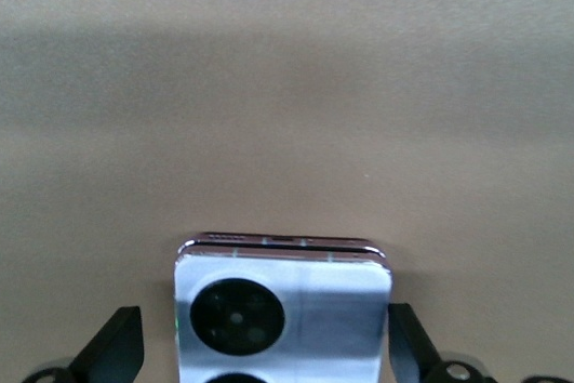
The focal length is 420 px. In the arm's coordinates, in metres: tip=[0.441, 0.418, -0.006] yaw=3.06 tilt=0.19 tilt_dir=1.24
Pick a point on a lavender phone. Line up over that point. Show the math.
Lavender phone: at (302, 320)
Spot straight below the gripper: (265, 312)
Error right in the image ≈ 0.015 m
Error up in the image ≈ 0.011 m
Image right, in the arm's axes = (cos(yaw), sin(yaw)) = (cos(3.06), sin(3.06)) = (-0.997, 0.082)
Image up, in the arm's axes = (-sin(yaw), cos(yaw)) = (-0.082, -0.997)
Move = error right × image right + error up × image up = 0.015 × (-0.997, 0.082) + 0.011 × (-0.082, -0.997) = (-0.016, -0.010) m
Target = tip + move = (0.441, 0.418) + (-0.016, -0.010) = (0.425, 0.408) m
Distance to move = √((-0.016)² + (-0.010)²) = 0.019 m
Lined up to begin with (within 0.02 m)? 0.019 < 0.02, so yes
